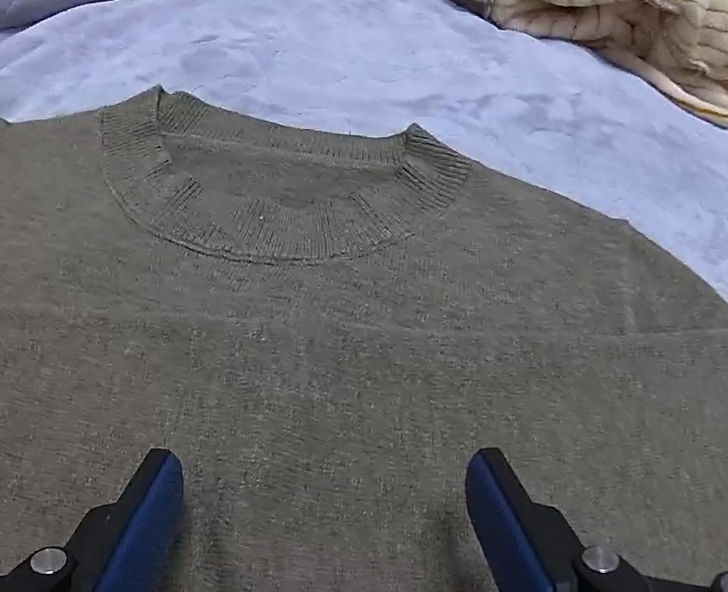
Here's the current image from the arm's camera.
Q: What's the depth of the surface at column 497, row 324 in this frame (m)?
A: 0.18 metres
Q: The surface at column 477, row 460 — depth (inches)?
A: 4 inches
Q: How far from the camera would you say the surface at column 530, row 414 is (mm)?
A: 157 millimetres
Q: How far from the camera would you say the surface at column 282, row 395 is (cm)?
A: 15 centimetres
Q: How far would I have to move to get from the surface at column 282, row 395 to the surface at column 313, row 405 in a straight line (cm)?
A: 1 centimetre
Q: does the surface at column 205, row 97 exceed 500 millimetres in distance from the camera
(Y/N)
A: N
